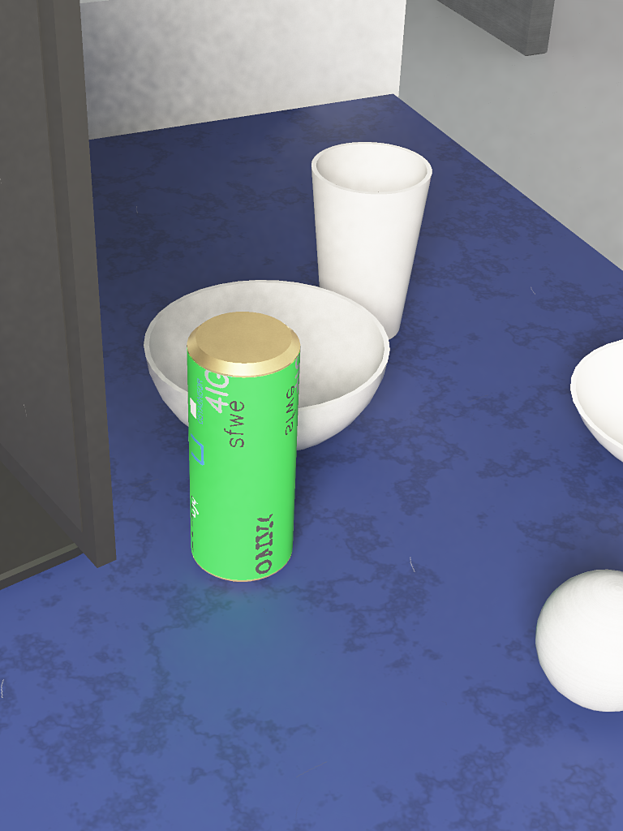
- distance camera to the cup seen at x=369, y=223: 79.8 cm
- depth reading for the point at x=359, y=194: 78.6 cm
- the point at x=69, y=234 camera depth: 39.8 cm
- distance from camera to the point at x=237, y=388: 59.8 cm
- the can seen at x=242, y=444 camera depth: 61.7 cm
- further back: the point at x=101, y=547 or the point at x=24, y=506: the point at x=24, y=506
